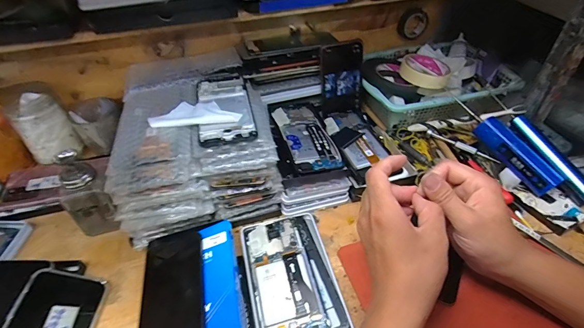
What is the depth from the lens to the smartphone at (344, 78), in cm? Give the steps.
Edge pixels: (342, 42), (342, 112)
Real size parallel to the image plane ≈ 12.4 cm
Size in the image = 112 - 42 = 70 px
Focal length ≈ 330 px
Distance from the camera = focal length · real size / size in the image = 330 · 12.4 / 70 = 58.5 cm
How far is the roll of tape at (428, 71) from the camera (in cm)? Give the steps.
Edge pixels: (400, 64), (449, 79)
Real size parallel to the image plane ≈ 9.6 cm
Size in the image = √((449 - 400)² + (79 - 64)²) = 51 px
Distance from the camera = focal length · real size / size in the image = 330 · 9.6 / 51 = 62.1 cm
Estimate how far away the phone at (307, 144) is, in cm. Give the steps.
Edge pixels: (299, 103), (313, 173)
Real size parallel to the image plane ≈ 11.4 cm
Size in the image = √((313 - 299)² + (173 - 103)²) = 71 px
Distance from the camera = focal length · real size / size in the image = 330 · 11.4 / 71 = 53.0 cm
